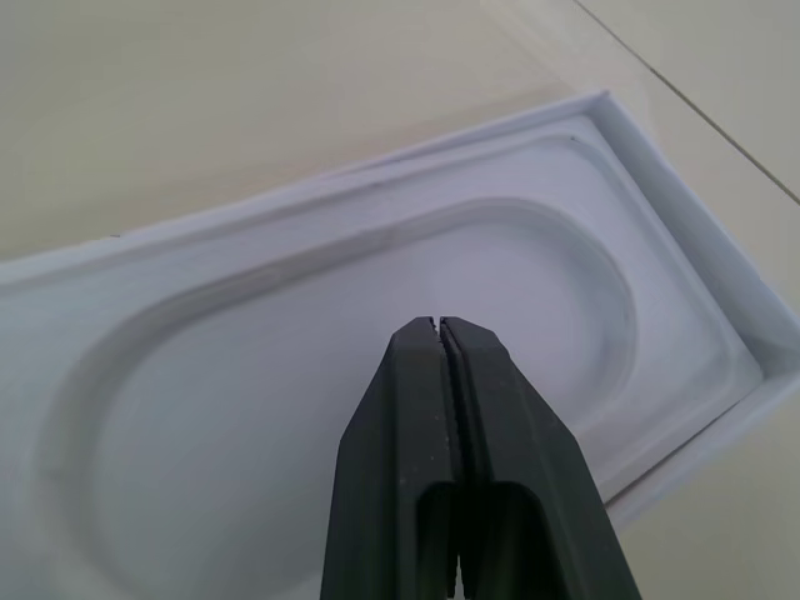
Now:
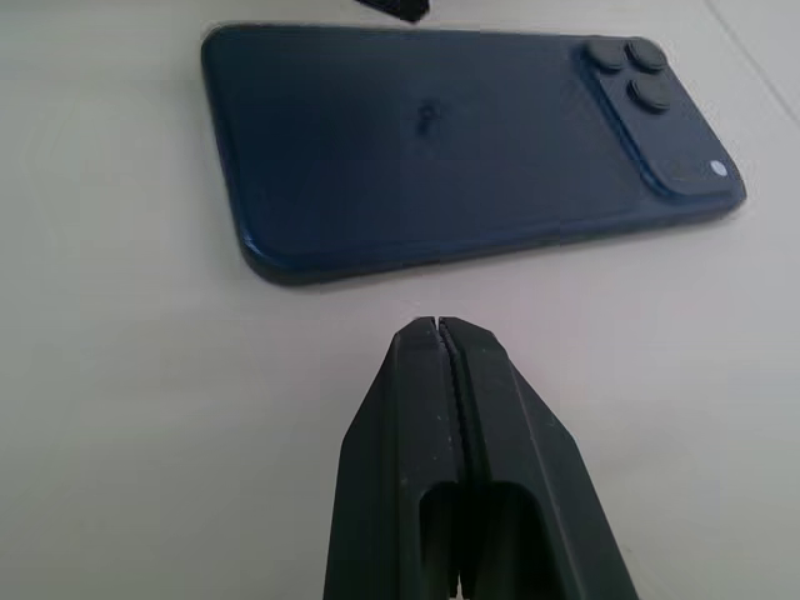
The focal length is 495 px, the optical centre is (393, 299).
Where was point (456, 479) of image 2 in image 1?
on the gripper
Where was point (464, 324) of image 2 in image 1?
on the gripper
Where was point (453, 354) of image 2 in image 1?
on the gripper
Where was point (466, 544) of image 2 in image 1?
on the gripper
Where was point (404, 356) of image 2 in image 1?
on the gripper
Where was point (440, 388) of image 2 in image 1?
on the gripper
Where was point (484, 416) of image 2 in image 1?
on the gripper
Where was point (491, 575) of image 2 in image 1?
on the gripper
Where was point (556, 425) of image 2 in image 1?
on the gripper
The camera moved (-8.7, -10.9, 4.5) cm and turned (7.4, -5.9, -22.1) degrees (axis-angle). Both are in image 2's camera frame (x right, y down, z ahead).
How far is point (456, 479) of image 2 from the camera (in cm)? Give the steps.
Same point in image 1: it moves with the camera, so can't triangulate
Estimated depth ≈ 5.6 cm
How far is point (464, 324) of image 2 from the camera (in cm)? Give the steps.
Same point in image 1: it moves with the camera, so can't triangulate
Estimated depth ≈ 8.6 cm
